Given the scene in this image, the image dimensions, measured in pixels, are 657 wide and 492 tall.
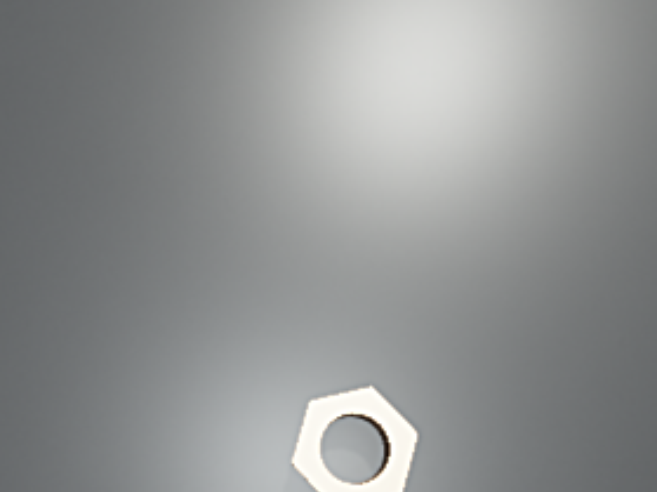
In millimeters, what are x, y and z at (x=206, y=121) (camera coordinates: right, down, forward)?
(-25, -25, 165)

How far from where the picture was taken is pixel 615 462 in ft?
0.493

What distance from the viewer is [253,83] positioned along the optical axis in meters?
0.168

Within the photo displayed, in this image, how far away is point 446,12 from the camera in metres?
0.174

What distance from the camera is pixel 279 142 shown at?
6.48 inches

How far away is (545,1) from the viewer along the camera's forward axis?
0.176m

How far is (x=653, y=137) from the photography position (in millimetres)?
169

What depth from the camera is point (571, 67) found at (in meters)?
0.172

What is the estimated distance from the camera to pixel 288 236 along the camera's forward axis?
159mm
